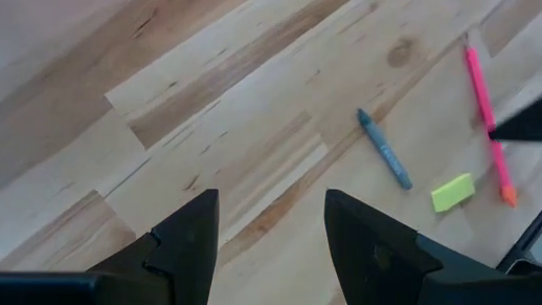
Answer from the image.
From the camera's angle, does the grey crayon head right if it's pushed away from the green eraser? no
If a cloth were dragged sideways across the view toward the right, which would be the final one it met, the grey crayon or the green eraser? the green eraser
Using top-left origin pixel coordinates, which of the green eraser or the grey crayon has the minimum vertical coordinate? the grey crayon
